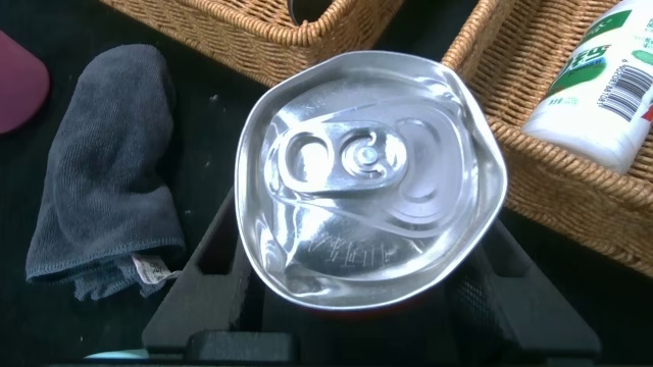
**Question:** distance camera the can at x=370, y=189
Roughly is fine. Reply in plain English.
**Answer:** It's roughly 9 cm from the lens.

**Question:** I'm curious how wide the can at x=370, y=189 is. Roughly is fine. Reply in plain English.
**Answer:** 7 cm or so.

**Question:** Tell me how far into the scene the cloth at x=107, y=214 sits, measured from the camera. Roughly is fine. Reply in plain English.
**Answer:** That's 19 cm.

